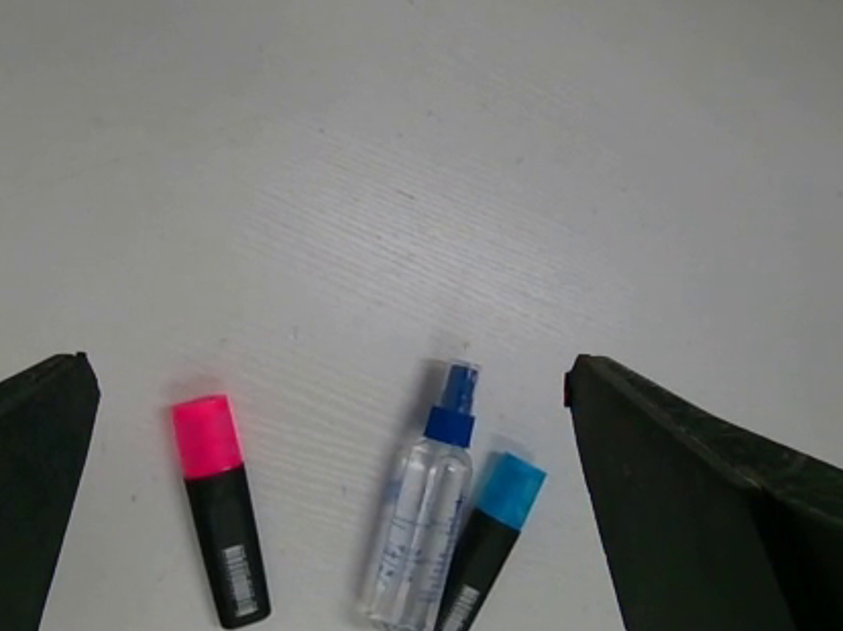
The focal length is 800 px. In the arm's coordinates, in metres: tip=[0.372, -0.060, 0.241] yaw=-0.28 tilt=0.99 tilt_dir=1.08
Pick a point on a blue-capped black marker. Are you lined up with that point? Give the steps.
Blue-capped black marker: pixel (483, 554)
Spot straight below the gripper: (203, 354)
Offset right in the picture ≈ 0.135 m
Offset up in the picture ≈ -0.101 m
Picture right, in the arm's axes = (cos(yaw), sin(yaw)) = (cos(-0.28), sin(-0.28)) = (0.961, -0.276)
Picture up, in the arm's axes = (-sin(yaw), cos(yaw)) = (0.276, 0.961)
Move = offset right · picture right + offset up · picture up = 0.135 · (0.961, -0.276) + (-0.101) · (0.276, 0.961) = (0.102, -0.134) m
Goal = tip + move = (0.372, -0.060) + (0.102, -0.134) = (0.474, -0.194) m
Distance to move = √(0.102² + (-0.134)²) = 0.168 m
Lined up (within 0.02 m)? 0.168 ≥ 0.02, so no
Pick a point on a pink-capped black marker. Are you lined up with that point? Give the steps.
Pink-capped black marker: pixel (218, 507)
Spot straight below the gripper: (203, 354)
Offset right in the picture ≈ 0.006 m
Offset up in the picture ≈ -0.068 m
Picture right, in the arm's axes = (cos(yaw), sin(yaw)) = (cos(-0.28), sin(-0.28)) = (0.961, -0.276)
Picture up, in the arm's axes = (-sin(yaw), cos(yaw)) = (0.276, 0.961)
Move = offset right · picture right + offset up · picture up = 0.006 · (0.961, -0.276) + (-0.068) · (0.276, 0.961) = (-0.013, -0.067) m
Goal = tip + move = (0.372, -0.060) + (-0.013, -0.067) = (0.359, -0.127) m
Distance to move = √((-0.013)² + (-0.067)²) = 0.068 m
Lined up (within 0.02 m)? 0.068 ≥ 0.02, so no
